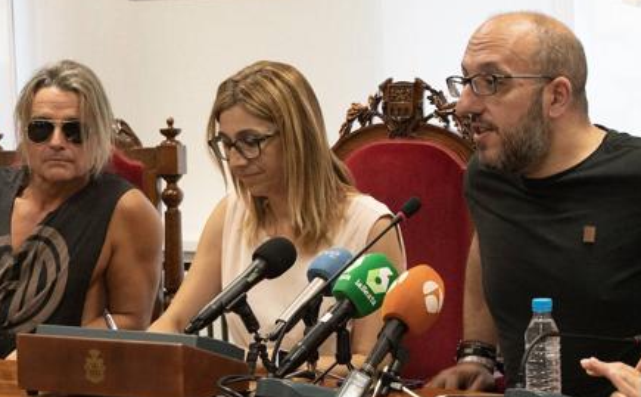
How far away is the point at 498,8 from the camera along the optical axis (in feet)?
15.1

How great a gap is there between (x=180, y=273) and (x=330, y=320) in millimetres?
1756

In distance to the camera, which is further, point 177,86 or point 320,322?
point 177,86

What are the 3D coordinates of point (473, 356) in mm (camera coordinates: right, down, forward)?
(339, 349, 2987)

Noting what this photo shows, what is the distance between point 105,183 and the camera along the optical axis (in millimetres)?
3548

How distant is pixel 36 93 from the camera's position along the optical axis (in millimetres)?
3443

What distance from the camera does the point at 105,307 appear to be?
354 cm

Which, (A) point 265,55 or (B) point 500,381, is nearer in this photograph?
(B) point 500,381

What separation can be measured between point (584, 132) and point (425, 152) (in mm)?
619

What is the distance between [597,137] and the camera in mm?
2887

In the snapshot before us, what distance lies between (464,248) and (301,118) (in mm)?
670

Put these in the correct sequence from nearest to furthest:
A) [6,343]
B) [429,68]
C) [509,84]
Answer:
[509,84]
[6,343]
[429,68]

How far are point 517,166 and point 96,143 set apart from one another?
1162 millimetres

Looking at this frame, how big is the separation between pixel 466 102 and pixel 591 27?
1.77m

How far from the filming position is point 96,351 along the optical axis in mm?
2344

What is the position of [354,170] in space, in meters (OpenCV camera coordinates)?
(0.09, -0.07, 3.49)

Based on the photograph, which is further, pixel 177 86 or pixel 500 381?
pixel 177 86

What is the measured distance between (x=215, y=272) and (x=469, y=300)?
0.60m

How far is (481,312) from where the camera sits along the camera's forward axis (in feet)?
10.1

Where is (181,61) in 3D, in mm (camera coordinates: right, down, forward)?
(-524, -519, 5098)

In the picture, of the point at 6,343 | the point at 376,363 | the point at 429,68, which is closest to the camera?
the point at 376,363

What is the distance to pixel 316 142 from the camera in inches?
117

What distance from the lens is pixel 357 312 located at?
2.19 metres
